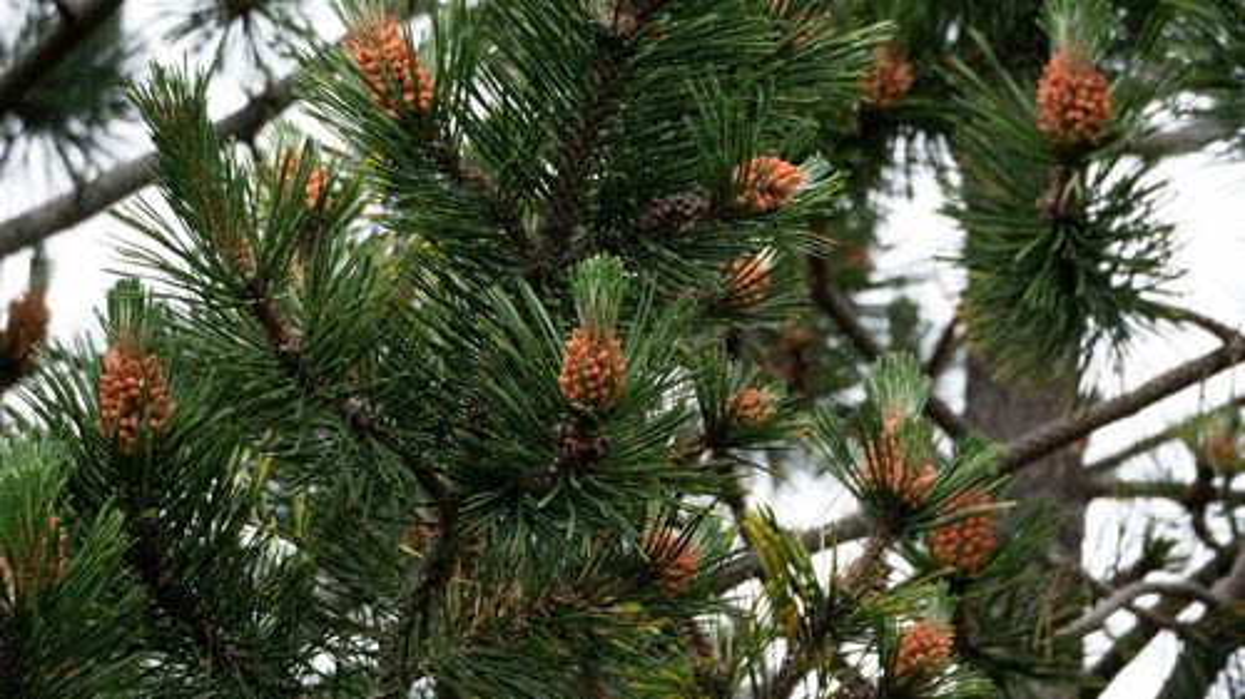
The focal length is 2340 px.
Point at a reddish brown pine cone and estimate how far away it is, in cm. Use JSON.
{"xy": [133, 396], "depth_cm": 88.1}
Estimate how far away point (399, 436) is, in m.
0.91
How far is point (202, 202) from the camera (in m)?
0.86
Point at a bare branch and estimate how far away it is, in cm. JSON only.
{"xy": [870, 342], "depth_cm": 178.4}
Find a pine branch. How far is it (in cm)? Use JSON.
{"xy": [192, 608], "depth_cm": 91.7}
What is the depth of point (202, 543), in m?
0.92
